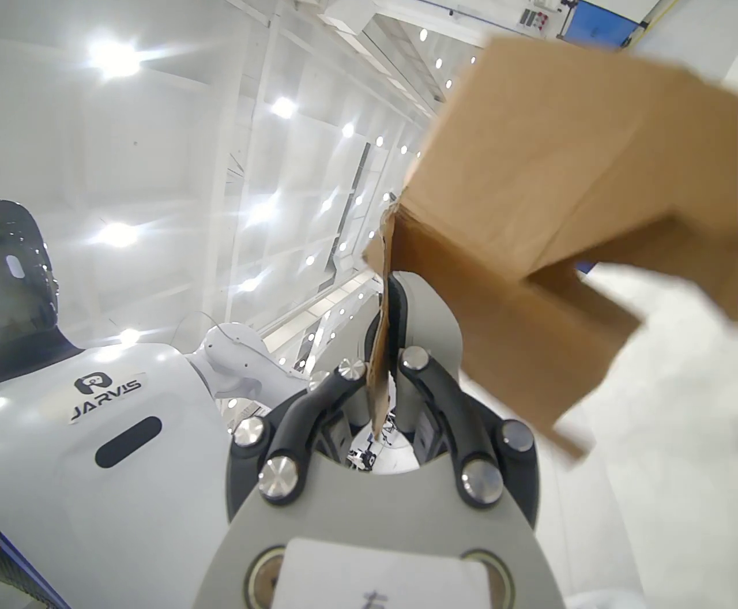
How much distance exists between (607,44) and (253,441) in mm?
6764

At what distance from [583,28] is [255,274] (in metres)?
6.644

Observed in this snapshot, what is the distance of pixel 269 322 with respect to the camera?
5653 millimetres

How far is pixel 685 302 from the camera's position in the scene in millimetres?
294

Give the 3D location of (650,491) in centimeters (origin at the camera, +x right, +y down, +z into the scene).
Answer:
(23.2, 16.3, 22.3)

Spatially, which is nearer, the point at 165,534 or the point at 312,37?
the point at 165,534

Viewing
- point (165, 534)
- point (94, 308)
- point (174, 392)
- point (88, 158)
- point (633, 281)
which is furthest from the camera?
point (94, 308)

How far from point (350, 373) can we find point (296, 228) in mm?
5237

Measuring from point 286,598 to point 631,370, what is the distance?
1.364 ft

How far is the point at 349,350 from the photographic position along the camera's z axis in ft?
0.316

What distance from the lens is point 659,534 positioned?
0.195 m

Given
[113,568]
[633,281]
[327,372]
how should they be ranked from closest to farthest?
[327,372] < [113,568] < [633,281]

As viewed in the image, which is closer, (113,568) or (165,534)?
(113,568)

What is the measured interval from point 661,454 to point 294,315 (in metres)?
6.201

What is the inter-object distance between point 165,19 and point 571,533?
443.4 cm

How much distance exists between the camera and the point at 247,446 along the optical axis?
0.069 metres

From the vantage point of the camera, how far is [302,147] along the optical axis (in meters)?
4.313

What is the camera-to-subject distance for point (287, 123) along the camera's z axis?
12.917 ft

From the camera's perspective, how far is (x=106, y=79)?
231.2 centimetres

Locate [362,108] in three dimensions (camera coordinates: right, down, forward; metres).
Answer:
(-0.283, -3.542, 4.954)

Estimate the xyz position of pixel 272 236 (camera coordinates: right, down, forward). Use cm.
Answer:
(-177.7, -108.3, 463.5)

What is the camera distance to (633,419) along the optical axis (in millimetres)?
279

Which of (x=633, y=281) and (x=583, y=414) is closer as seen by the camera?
(x=583, y=414)
